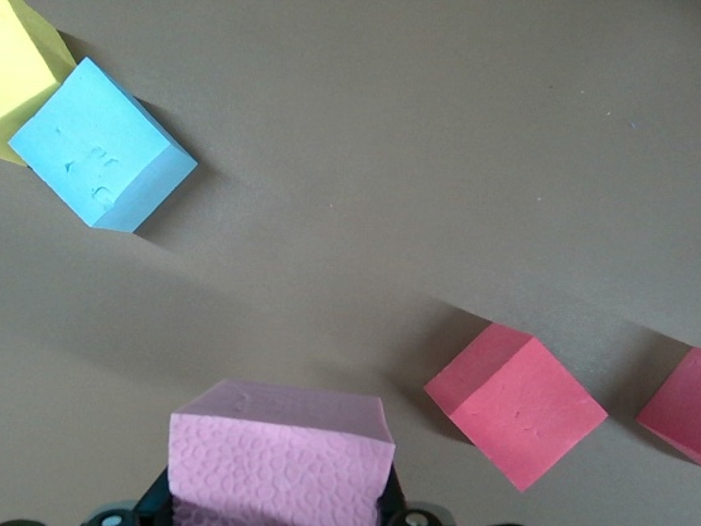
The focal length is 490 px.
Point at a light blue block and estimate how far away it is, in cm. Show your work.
Pixel: (100, 145)
Opposite edges: (49, 100), (157, 207)
Apparent span = sqrt((157 - 49)**2 + (207 - 100)**2) = 152 px
Actual span ~ 7.9 cm
Depth = focal length * actual span / apparent span = 490 * 7.9 / 152 = 25.5 cm
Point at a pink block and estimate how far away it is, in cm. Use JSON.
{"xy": [283, 461], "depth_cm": 12.5}
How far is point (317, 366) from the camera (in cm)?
31.6
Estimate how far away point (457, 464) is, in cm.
32.2
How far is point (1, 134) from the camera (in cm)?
25.6
